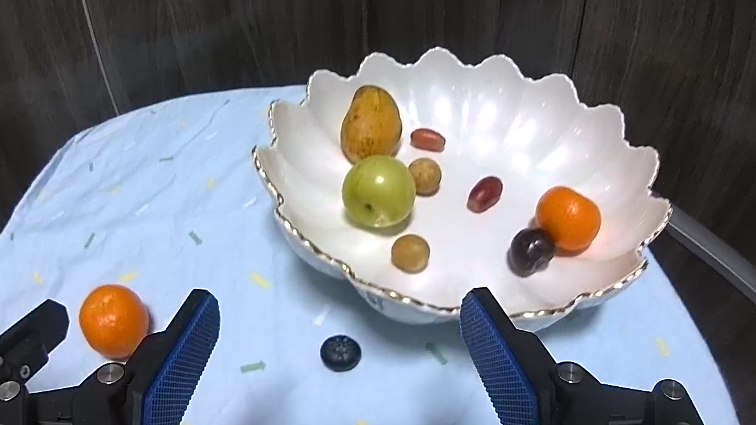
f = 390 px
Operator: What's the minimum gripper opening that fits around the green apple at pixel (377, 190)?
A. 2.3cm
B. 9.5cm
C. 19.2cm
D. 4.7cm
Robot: D
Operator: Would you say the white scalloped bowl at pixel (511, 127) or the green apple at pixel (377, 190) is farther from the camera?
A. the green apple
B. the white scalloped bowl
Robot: B
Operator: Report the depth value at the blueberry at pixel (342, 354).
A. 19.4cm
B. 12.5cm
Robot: A
